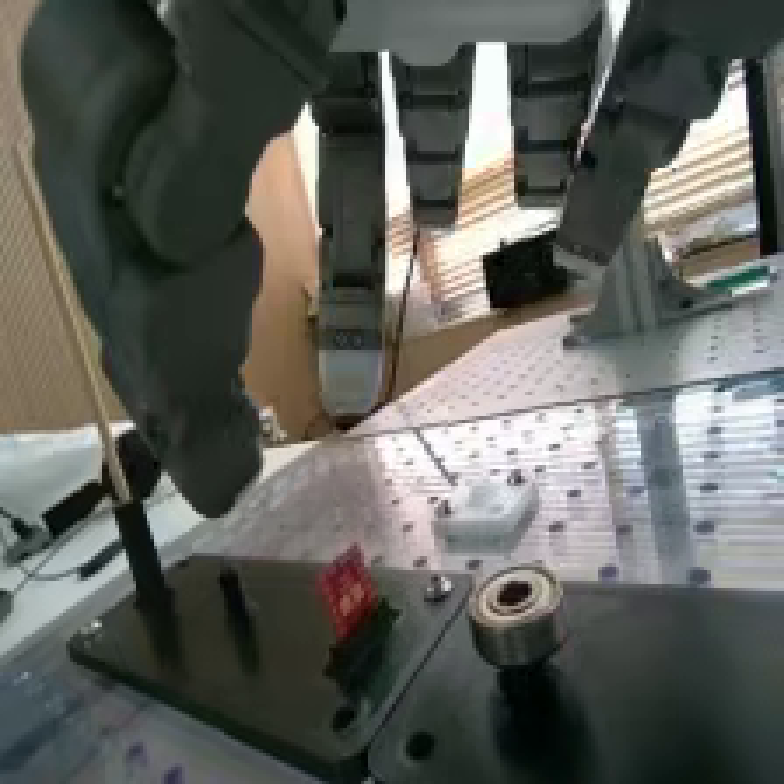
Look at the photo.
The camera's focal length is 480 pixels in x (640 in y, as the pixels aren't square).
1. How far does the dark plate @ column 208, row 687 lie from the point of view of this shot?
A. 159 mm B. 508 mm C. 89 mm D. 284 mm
A
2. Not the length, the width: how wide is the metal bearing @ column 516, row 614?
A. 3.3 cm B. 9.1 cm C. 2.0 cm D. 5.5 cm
C
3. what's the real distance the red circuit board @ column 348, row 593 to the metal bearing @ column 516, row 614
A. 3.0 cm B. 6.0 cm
B
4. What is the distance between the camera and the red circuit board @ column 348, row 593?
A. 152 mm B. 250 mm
A
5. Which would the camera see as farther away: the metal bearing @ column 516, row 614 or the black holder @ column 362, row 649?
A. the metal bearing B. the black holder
B
